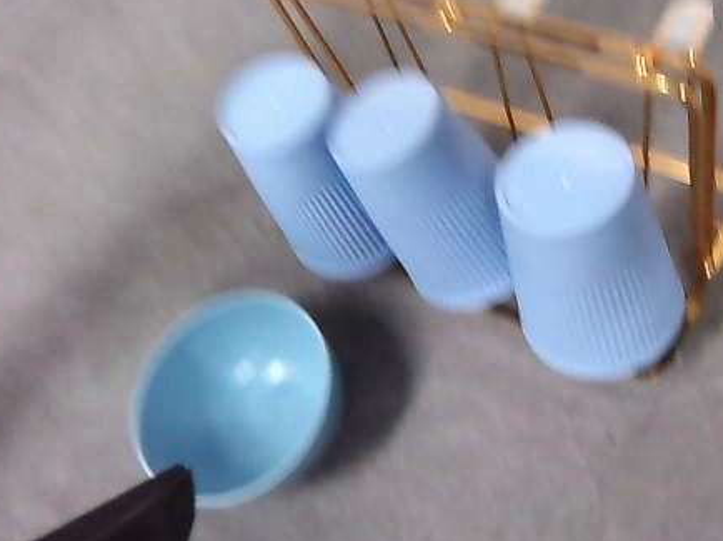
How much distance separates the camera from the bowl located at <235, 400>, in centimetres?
45.9 cm
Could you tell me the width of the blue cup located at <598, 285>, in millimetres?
64 mm
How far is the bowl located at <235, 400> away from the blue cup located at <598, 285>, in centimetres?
25.6 cm
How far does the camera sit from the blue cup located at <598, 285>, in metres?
0.308 m
